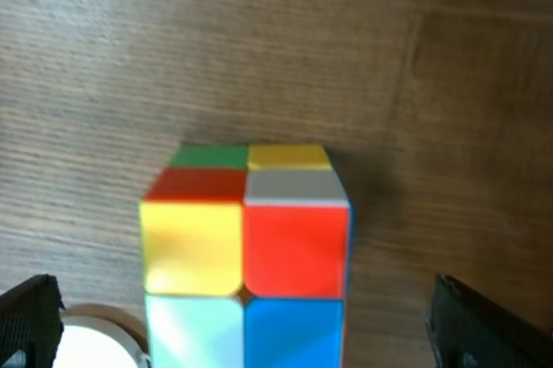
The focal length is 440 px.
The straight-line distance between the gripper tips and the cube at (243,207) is 2 cm.
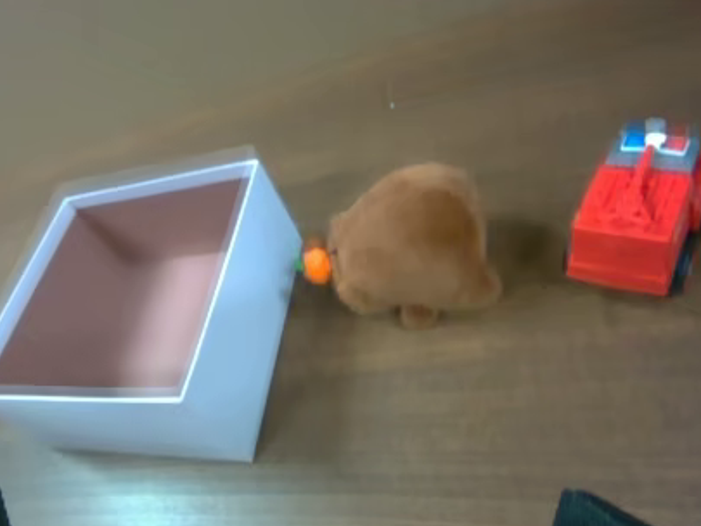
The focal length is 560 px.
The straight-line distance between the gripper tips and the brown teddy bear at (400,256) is 25 cm.
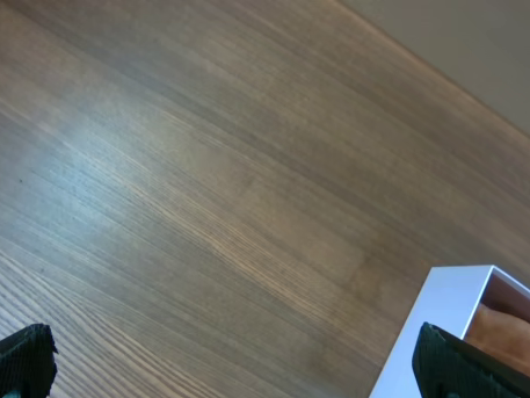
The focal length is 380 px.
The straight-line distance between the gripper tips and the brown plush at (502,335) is 41 cm.
